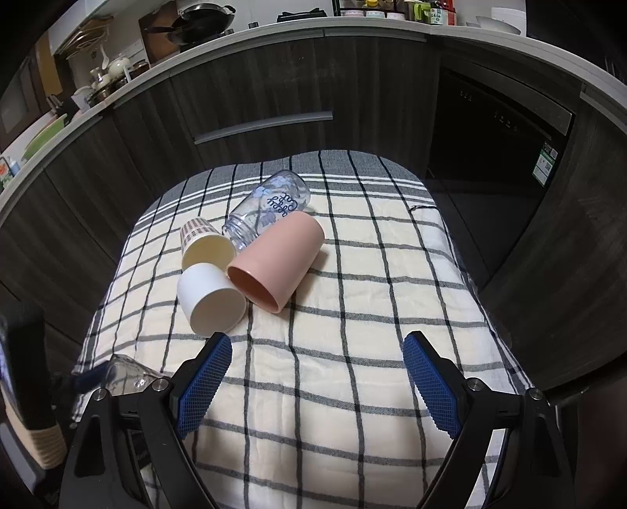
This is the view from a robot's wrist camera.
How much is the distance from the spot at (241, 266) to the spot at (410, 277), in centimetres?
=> Approximately 19.1 cm
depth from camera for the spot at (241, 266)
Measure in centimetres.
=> Approximately 22.2 cm
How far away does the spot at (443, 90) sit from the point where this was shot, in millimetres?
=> Approximately 578 mm
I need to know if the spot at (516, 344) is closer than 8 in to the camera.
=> No
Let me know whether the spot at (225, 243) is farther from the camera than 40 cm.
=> No
